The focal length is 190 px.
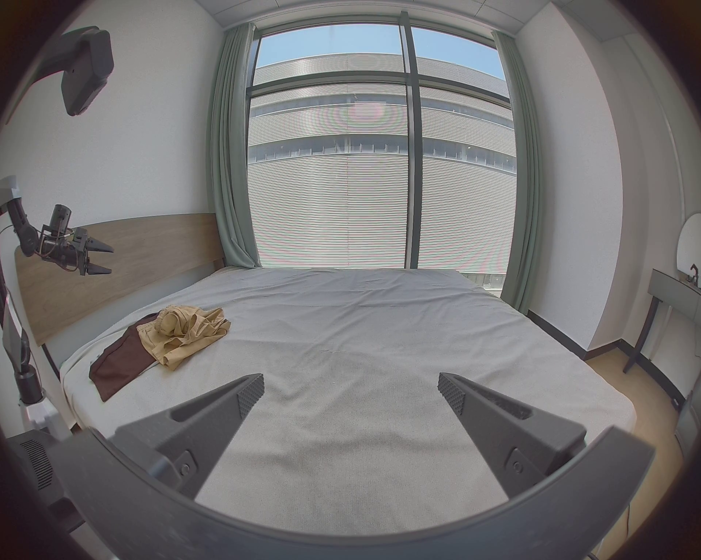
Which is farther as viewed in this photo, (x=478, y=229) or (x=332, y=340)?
(x=478, y=229)

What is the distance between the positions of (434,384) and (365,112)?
6.050 feet

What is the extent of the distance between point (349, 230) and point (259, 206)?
793 mm

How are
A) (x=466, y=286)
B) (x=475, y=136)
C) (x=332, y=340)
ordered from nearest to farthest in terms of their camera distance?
(x=332, y=340) < (x=466, y=286) < (x=475, y=136)

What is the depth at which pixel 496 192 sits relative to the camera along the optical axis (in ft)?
4.194

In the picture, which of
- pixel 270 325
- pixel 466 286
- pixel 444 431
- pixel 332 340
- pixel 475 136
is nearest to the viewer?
pixel 444 431

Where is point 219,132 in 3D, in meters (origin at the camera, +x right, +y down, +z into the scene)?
(-1.063, -1.199, 1.089)

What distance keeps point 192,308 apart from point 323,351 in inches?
20.60

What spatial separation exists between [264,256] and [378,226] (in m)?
1.014

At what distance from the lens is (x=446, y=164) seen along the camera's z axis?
4.131ft

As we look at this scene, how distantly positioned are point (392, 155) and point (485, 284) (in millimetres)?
1384

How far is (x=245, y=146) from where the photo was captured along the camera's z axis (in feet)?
4.090

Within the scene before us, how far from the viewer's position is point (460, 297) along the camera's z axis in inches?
35.15

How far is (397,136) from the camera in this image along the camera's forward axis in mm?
1306

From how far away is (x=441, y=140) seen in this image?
120.9 centimetres

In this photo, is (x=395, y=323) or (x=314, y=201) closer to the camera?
(x=395, y=323)

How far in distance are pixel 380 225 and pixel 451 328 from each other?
1104mm

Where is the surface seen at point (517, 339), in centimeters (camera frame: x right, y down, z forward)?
(58.9, 21.1, 51.4)

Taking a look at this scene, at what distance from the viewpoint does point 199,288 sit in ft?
3.229

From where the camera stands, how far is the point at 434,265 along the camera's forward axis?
4.870 ft

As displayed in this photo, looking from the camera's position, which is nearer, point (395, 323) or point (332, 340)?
point (332, 340)

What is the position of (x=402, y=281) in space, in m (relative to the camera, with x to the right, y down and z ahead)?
(0.325, 0.006, 1.157)

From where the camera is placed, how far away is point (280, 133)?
4.212ft
